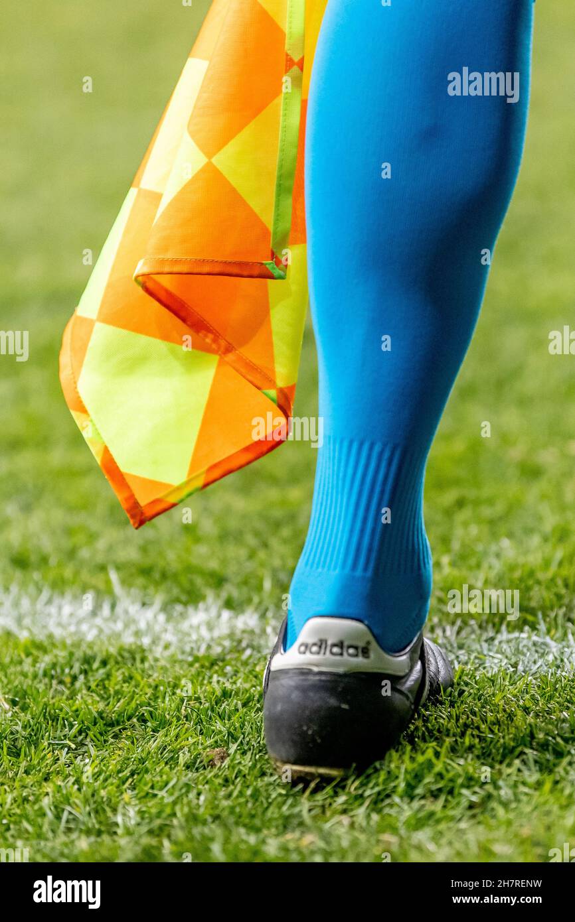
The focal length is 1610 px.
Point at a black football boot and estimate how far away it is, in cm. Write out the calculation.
Pixel: (343, 696)
Opposite edges: (266, 733), (441, 650)
Size in the image = sqrt((441 - 266)^2 + (733 - 650)^2) = 194 px
True size: about 12.5 cm
Distance = focal length * true size / size in the image = 1610 * 12.5 / 194 = 103.7 cm
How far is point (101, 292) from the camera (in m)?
1.21
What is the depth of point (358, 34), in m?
1.04
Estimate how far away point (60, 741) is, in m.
1.16
